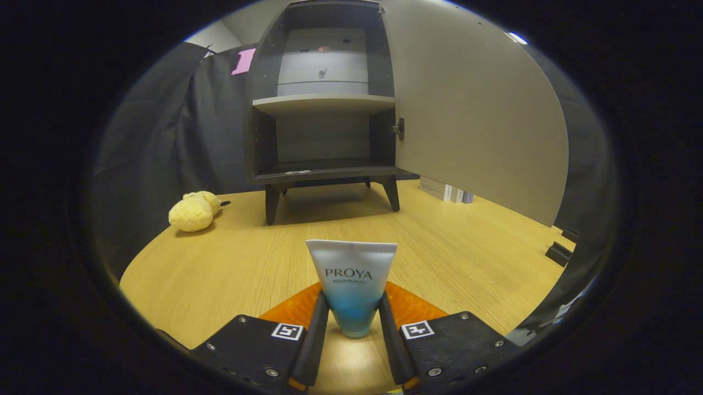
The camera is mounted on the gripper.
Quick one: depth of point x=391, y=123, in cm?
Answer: 40 centimetres
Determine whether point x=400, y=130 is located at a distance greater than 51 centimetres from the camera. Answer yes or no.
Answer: No
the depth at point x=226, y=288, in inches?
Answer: 7 inches
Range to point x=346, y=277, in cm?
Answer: 10 centimetres
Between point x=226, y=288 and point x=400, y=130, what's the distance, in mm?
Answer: 468 millimetres
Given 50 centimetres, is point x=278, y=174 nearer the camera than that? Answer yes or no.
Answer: Yes
